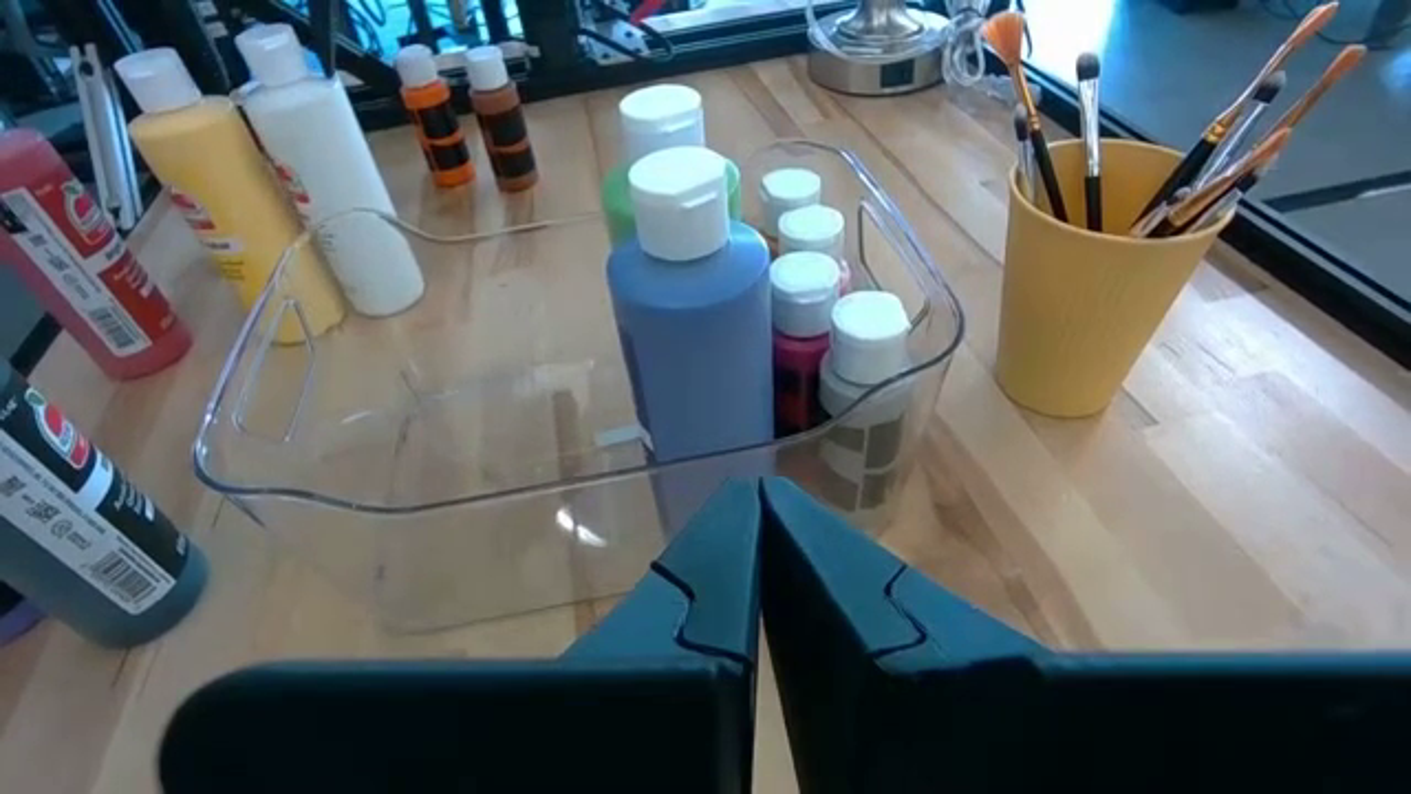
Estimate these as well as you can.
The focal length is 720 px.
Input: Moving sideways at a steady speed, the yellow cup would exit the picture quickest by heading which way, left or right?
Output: right
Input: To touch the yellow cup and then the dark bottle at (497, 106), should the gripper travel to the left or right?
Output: left
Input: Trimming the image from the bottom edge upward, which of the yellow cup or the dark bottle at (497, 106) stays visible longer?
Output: the dark bottle
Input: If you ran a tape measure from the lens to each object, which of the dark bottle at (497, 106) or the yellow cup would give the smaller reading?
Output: the yellow cup
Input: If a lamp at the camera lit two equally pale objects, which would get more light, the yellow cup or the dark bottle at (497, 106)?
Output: the yellow cup
